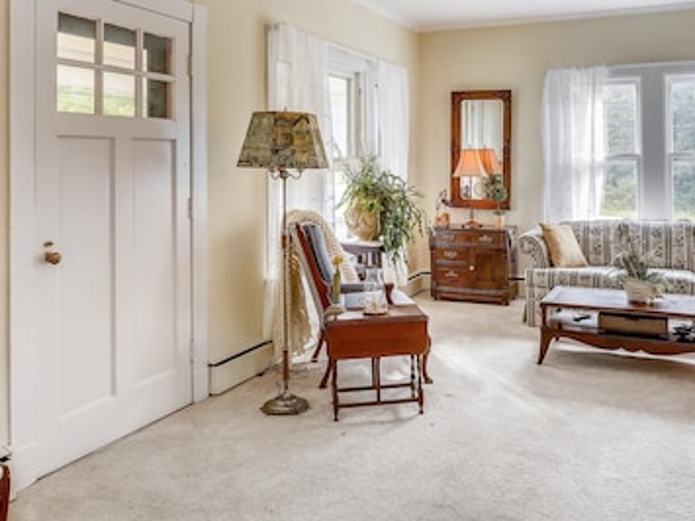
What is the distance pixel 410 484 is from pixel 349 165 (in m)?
3.05

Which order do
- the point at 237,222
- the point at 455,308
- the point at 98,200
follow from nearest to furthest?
the point at 98,200
the point at 237,222
the point at 455,308

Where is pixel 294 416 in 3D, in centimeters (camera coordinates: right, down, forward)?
(-26, 80, 345)

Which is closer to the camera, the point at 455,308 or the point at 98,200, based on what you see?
the point at 98,200

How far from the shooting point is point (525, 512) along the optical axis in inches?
95.3

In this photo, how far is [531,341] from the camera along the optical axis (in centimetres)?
468

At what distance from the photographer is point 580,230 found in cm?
553

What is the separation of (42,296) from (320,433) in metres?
1.40

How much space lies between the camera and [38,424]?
2853 mm

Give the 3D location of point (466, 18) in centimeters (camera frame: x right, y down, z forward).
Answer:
(116, -234, 592)

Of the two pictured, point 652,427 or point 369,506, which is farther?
point 652,427

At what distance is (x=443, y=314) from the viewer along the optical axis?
5.62m

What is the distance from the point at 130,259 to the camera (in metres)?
3.23

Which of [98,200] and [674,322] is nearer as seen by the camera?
[98,200]

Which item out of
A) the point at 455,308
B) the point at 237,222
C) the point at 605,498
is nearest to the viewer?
the point at 605,498

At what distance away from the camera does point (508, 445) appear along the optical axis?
117 inches

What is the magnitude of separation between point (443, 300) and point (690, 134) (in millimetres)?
2713

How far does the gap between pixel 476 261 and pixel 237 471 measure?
12.0ft

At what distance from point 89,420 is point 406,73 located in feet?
13.8

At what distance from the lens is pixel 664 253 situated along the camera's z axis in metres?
5.20

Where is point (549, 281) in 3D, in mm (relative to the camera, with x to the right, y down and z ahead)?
(1650, 162, 5091)

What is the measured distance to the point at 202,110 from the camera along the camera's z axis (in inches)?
140

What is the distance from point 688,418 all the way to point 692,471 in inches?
24.5
